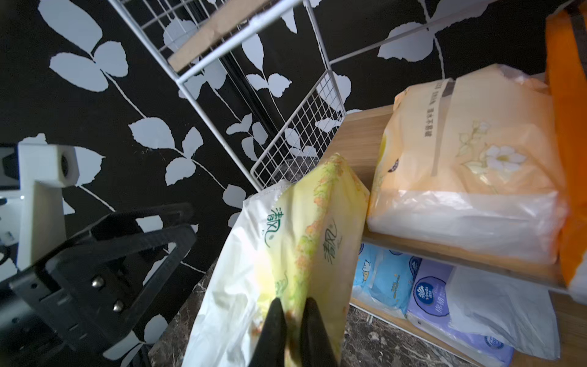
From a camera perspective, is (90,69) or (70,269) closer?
(70,269)

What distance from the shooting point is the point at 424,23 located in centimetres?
34.0

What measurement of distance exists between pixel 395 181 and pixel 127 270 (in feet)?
0.685

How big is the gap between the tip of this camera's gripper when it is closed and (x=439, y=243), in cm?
10.5

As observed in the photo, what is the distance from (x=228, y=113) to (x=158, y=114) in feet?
0.660

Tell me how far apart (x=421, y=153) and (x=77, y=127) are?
2.075 ft

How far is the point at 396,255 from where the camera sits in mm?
339

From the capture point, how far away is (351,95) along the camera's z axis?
1.673 feet

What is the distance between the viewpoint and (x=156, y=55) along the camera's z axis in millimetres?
134

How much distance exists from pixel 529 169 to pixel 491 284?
217mm

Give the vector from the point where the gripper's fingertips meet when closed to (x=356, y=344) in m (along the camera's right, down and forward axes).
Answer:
(0.108, 0.189, 0.243)

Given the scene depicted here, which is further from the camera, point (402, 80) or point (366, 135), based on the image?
point (402, 80)

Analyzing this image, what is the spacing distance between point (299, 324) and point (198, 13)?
0.730 m

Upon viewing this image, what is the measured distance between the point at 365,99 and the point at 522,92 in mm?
413

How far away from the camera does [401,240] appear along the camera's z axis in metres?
0.153

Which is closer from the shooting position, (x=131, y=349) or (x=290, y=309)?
(x=290, y=309)

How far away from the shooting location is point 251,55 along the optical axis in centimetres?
58.4

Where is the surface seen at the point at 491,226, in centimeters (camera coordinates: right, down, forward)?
(9.9, 1.7, 10.1)

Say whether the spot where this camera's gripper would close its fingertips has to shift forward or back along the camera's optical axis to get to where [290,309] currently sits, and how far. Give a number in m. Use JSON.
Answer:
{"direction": "back", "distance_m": 0.018}

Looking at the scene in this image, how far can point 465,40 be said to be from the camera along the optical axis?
328mm

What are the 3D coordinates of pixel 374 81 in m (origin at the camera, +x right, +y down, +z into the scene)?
(0.185, -0.221, 0.454)

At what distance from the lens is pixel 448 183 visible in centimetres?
11.2

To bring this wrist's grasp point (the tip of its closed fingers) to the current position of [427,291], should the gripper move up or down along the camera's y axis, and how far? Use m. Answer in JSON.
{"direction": "down", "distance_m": 0.077}

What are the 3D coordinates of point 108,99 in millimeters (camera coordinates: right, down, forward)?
(-416, -190, 468)

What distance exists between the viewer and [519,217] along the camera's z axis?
9.3cm

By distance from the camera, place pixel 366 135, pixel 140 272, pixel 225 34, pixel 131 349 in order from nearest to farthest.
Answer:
1. pixel 225 34
2. pixel 140 272
3. pixel 366 135
4. pixel 131 349

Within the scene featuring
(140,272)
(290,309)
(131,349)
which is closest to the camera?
(290,309)
